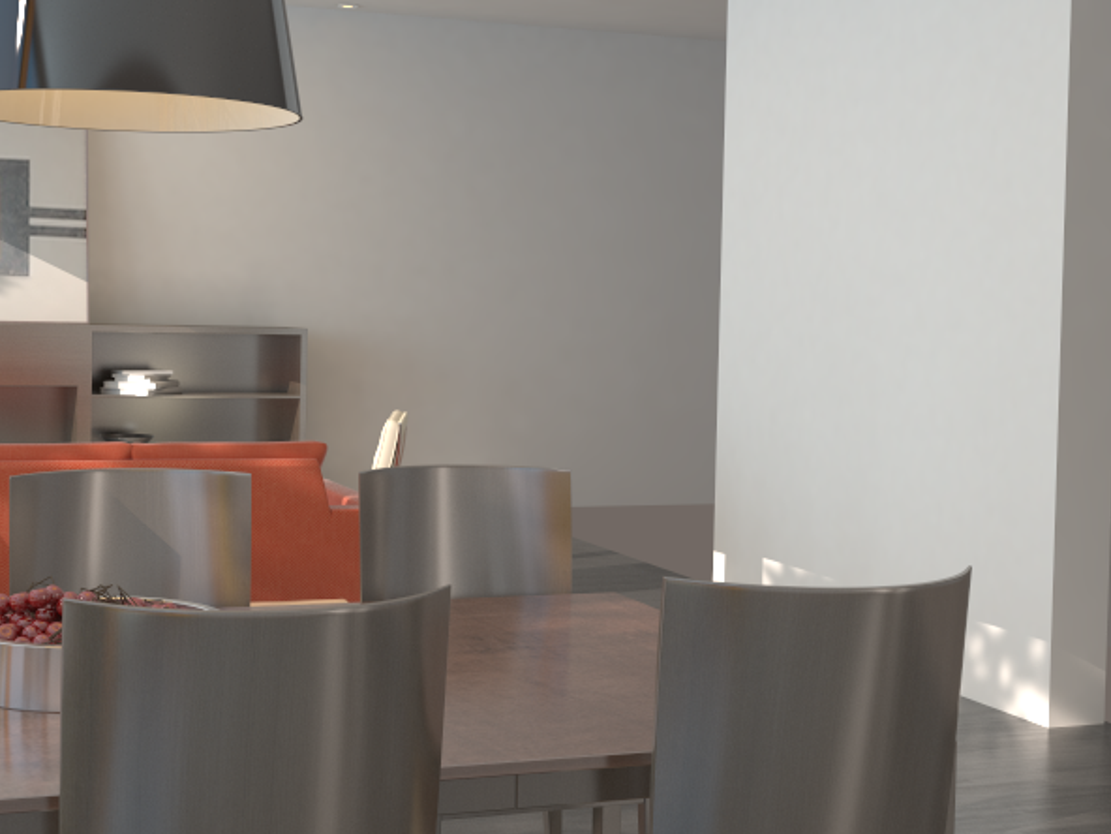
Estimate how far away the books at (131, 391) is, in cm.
961.8
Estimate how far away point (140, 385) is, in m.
9.598
